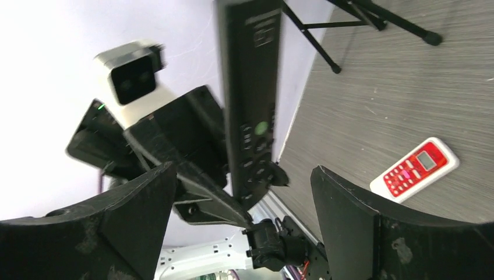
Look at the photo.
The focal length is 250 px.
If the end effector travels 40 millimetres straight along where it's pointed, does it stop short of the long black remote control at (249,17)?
no

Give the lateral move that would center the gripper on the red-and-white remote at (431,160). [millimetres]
right 267 millimetres

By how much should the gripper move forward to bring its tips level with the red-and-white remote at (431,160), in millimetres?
about 126 millimetres

